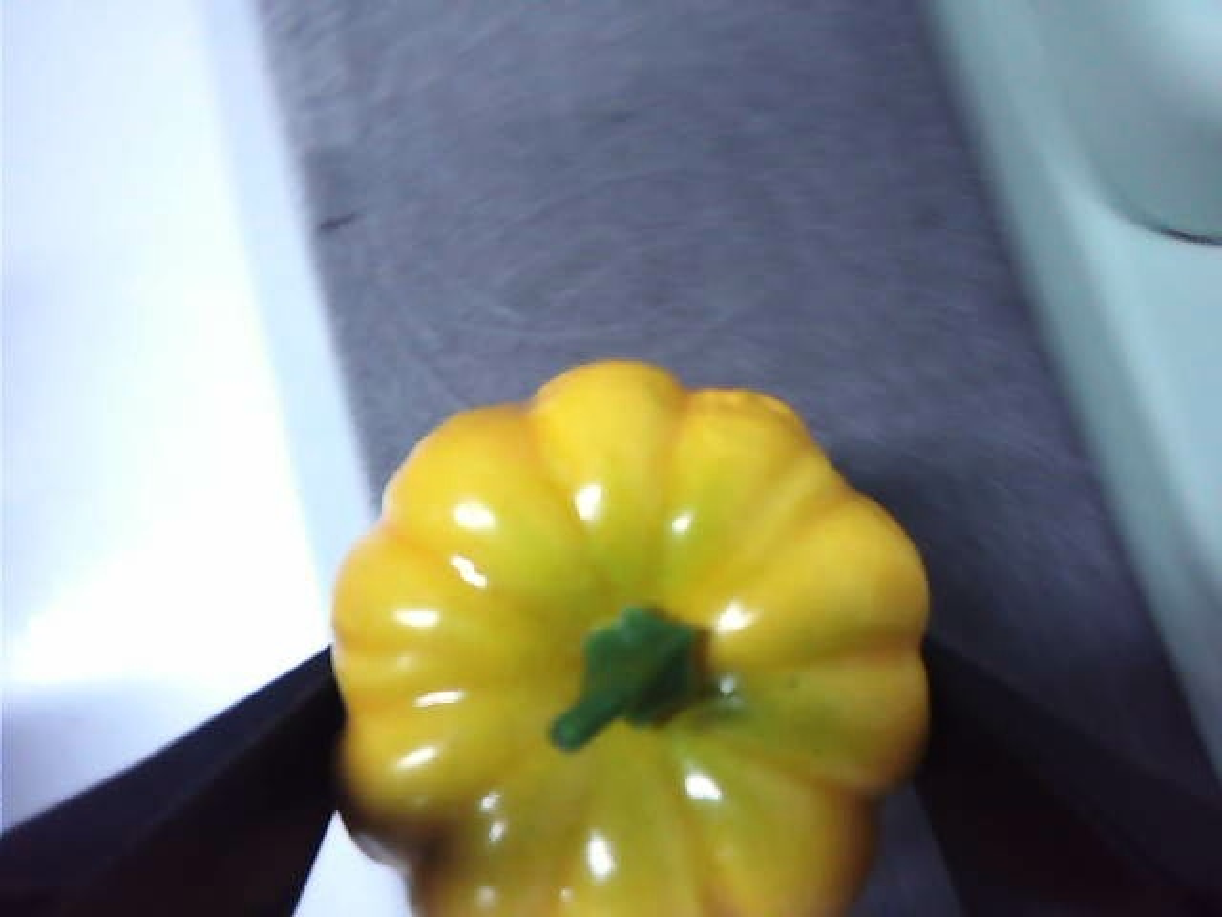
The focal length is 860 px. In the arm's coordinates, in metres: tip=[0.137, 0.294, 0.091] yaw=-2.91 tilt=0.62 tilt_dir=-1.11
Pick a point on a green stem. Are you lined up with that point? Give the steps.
Green stem: at (629, 673)
Spot straight below the gripper: (633, 662)
Gap right in the image ≈ 0.004 m
Gap up in the image ≈ -0.001 m
Image right, in the arm's axes = (cos(yaw), sin(yaw)) = (cos(-2.91), sin(-2.91)) = (-0.973, -0.230)
Image up, in the arm's axes = (-sin(yaw), cos(yaw)) = (0.230, -0.973)
Move = gap right × image right + gap up × image up = 0.004 × (-0.973, -0.230) + (-0.001) × (0.230, -0.973) = (-0.004, 0.000) m
Goal = tip + move = (0.137, 0.294) + (-0.004, 0.000) = (0.133, 0.294) m
Length of the move = √((-0.004)² + 0.000²) = 0.004 m
Lined up (within 0.02 m)? 0.004 < 0.02, so yes
